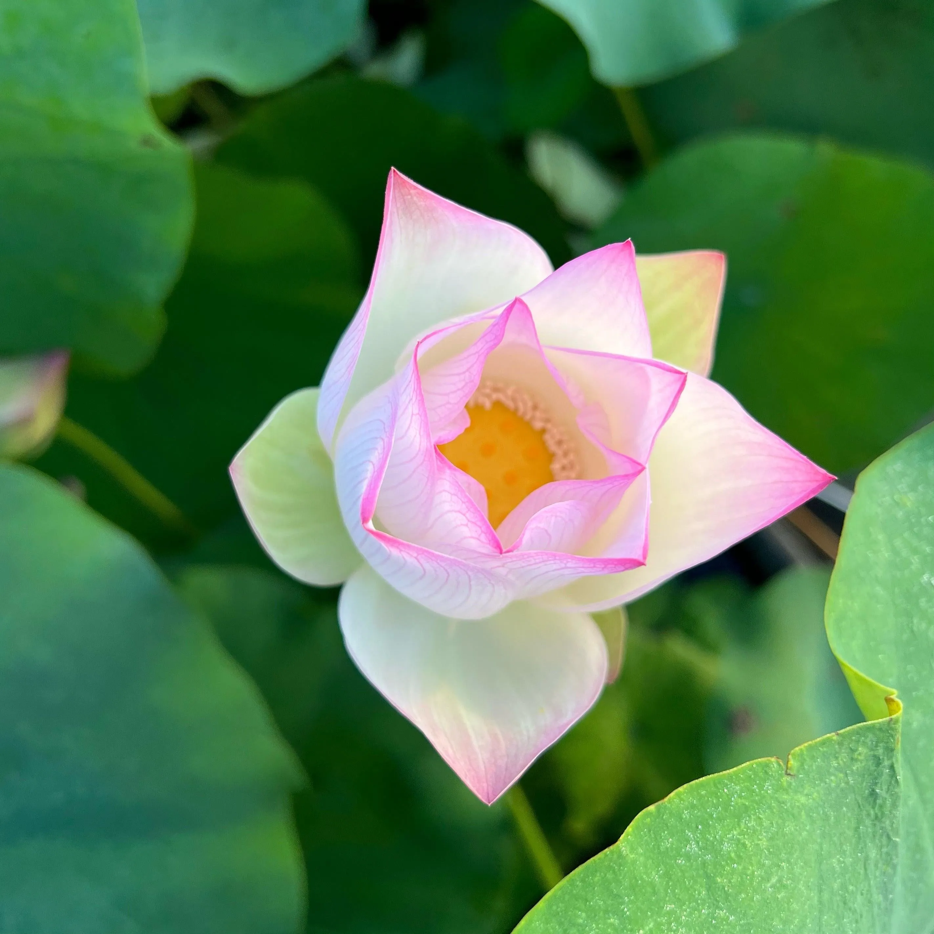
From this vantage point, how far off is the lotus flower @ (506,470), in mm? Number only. 343
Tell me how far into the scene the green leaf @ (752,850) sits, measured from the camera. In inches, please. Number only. 11
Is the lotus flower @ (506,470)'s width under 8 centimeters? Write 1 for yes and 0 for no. 0
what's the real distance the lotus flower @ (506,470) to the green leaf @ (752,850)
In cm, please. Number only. 12
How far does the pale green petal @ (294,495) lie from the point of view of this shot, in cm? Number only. 34
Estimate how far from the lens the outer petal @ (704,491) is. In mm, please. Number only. 323
